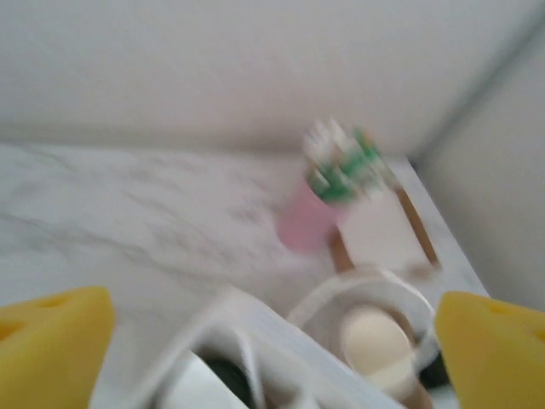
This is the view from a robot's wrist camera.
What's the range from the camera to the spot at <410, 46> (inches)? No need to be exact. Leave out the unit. 26
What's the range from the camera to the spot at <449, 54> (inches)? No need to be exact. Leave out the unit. 28
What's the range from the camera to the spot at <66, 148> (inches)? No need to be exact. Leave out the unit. 25
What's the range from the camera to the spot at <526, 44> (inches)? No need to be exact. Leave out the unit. 28
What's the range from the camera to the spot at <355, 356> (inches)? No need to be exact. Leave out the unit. 14
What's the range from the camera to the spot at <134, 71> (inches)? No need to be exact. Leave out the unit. 22
